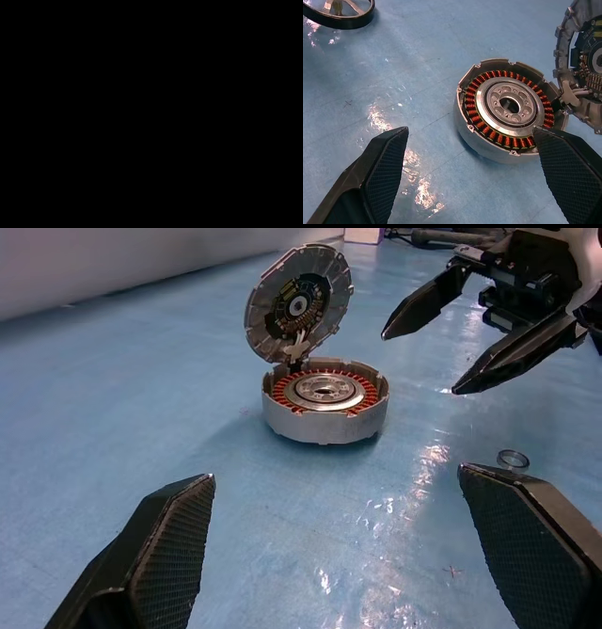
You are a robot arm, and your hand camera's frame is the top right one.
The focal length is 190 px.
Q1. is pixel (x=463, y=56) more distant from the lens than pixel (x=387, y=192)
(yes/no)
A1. Yes.

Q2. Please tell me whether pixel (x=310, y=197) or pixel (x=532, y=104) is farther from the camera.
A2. Pixel (x=532, y=104).

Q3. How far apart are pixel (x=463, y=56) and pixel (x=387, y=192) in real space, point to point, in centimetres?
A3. 19.6 centimeters.

